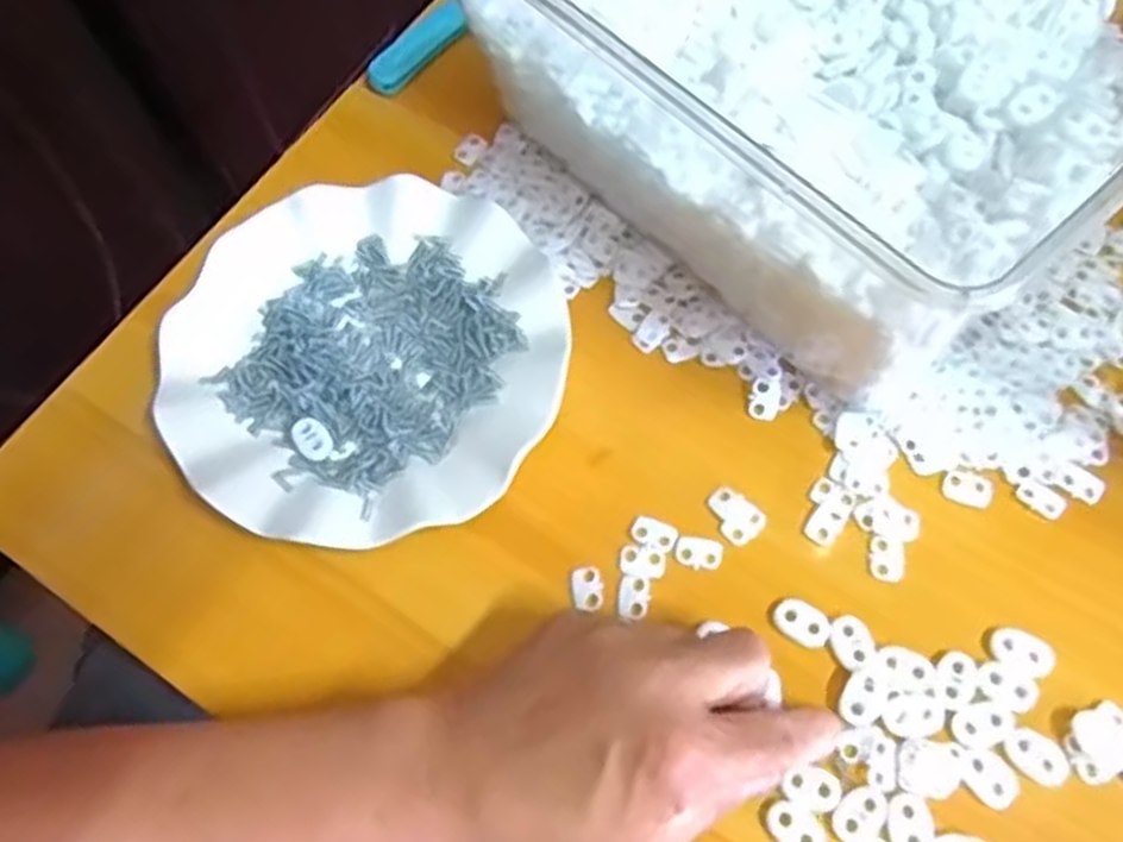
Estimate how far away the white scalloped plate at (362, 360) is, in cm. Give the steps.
Endpoints: (157, 355), (571, 355)
True size ≈ 19.4 cm
Size in pixels = 571 − 157 = 414 px
Focal length ≈ 940 px
Depth = focal length × true size / size in pixels = 940 × 19.4 / 414 = 44.0 cm
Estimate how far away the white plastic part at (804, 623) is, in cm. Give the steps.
Endpoints: (774, 606), (828, 637)
True size ≈ 2.6 cm
Size in pixels = √((828 − 774)² + (637 − 606)²) = 62 px
Depth = focal length × true size / size in pixels = 940 × 2.6 / 62 = 39.4 cm
